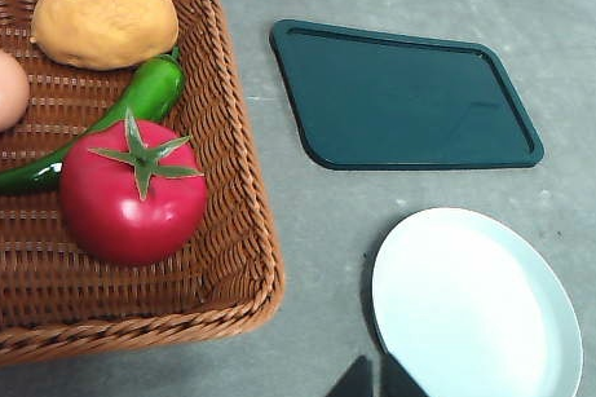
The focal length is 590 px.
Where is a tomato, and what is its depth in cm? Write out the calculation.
Position in the image: (132, 194)
Opposite edges: (69, 229), (196, 156)
Span in pixels = sqrt((196 - 69)**2 + (229 - 156)**2) = 146 px
Real span ~ 7.9 cm
Depth = focal length * real span / span in pixels = 590 * 7.9 / 146 = 31.9 cm
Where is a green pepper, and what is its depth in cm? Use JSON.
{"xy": [150, 91], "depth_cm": 39.8}
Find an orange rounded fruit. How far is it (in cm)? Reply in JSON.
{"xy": [104, 17], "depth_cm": 37.8}
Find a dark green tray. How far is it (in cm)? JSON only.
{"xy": [400, 95], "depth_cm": 57.1}
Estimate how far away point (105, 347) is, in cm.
28.8
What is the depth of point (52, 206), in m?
0.36
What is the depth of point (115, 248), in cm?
32.0
